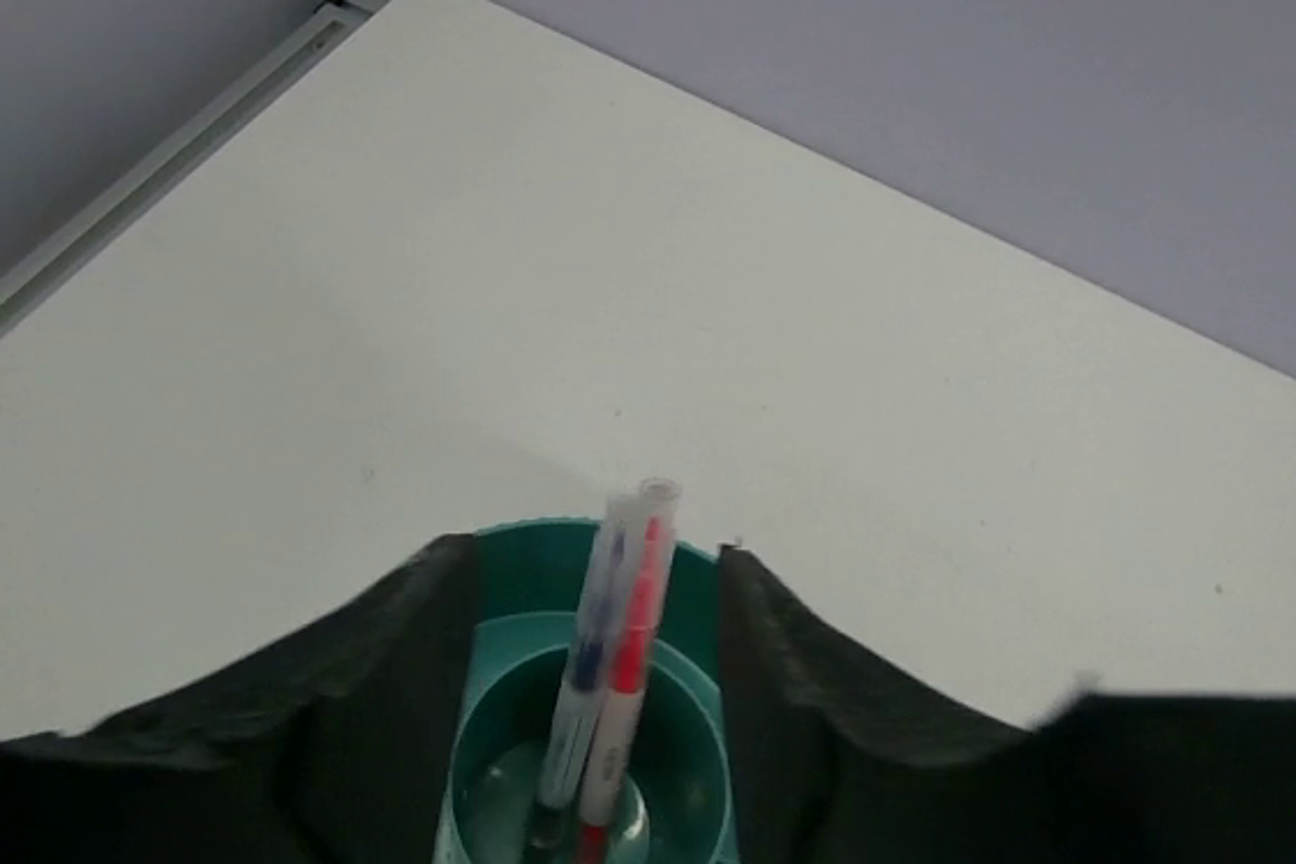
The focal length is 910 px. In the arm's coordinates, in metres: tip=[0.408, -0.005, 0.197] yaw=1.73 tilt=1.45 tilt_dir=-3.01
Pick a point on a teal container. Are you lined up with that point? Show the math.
Teal container: pixel (680, 828)
Spot straight below the gripper: (538, 703)
Error right in the image ≈ 0.035 m
Error up in the image ≈ -0.025 m
Image right, in the arm's axes = (cos(yaw), sin(yaw)) = (cos(1.73), sin(1.73)) = (-0.159, 0.987)
Image up, in the arm's axes = (-sin(yaw), cos(yaw)) = (-0.987, -0.159)
Move = error right * image right + error up * image up = 0.035 * (-0.159, 0.987) + (-0.025) * (-0.987, -0.159) = (0.019, 0.039) m
Goal = tip + move = (0.408, -0.005) + (0.019, 0.039) = (0.427, 0.034) m
Length of the move = sqrt(0.019^2 + 0.039^2) = 0.043 m
Lined up (within 0.02 m)? 0.043 >= 0.02, so no
